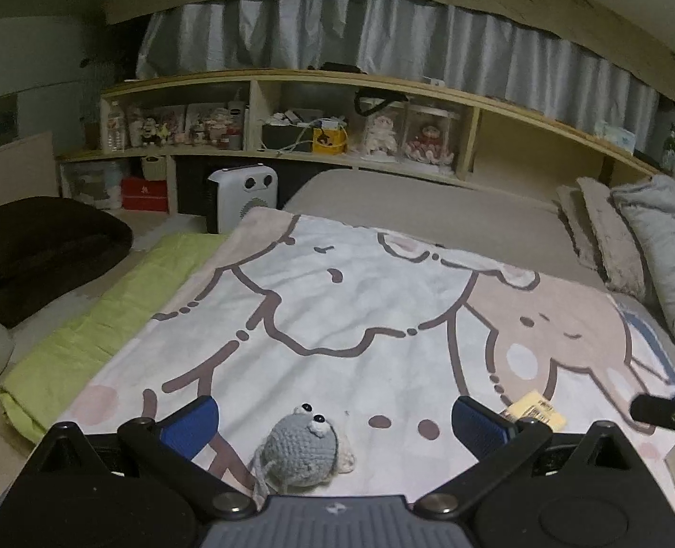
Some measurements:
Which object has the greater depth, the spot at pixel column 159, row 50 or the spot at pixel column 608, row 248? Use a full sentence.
Seen from the camera, of the spot at pixel column 159, row 50 and the spot at pixel column 608, row 248 the further one is the spot at pixel column 159, row 50.
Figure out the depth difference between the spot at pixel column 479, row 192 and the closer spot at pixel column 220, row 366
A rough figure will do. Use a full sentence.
The spot at pixel column 479, row 192 is more remote from the camera than the spot at pixel column 220, row 366 by 73 cm.
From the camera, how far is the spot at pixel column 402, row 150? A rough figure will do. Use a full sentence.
The camera's distance to the spot at pixel column 402, row 150 comes out to 114 cm.
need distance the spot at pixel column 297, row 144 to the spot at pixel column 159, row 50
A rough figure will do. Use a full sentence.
The distance from the spot at pixel column 297, row 144 to the spot at pixel column 159, row 50 is 92 cm.
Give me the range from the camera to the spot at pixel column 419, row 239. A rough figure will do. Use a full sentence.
The spot at pixel column 419, row 239 appears at a camera distance of 62 cm.
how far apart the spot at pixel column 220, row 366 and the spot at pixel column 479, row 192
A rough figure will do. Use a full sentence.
The spot at pixel column 220, row 366 and the spot at pixel column 479, row 192 sit about 97 cm from each other.
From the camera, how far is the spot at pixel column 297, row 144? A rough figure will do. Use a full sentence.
The camera sees the spot at pixel column 297, row 144 at a depth of 115 cm.
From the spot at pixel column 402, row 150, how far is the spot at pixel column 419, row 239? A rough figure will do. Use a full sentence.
As the crow flies, the spot at pixel column 402, row 150 to the spot at pixel column 419, row 239 is 63 cm.
